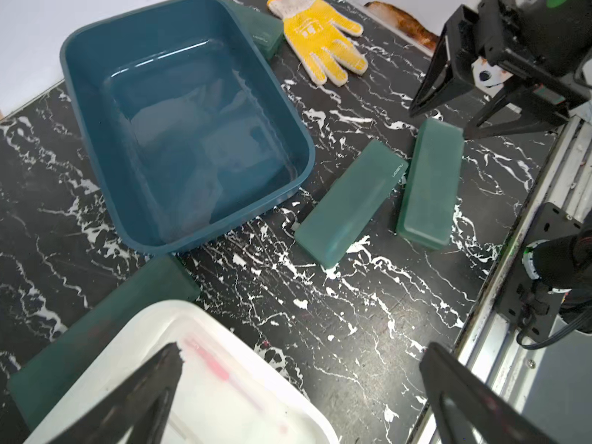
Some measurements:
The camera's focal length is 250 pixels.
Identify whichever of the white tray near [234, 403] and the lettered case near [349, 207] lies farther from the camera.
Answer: the lettered case
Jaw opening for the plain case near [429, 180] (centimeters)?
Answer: 7.5 cm
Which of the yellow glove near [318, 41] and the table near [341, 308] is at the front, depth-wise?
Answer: the table
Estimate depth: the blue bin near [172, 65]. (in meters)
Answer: 0.424 m
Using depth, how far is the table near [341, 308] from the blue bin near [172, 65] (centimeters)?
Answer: 45.9 cm
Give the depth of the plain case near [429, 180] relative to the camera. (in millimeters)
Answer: 372 mm
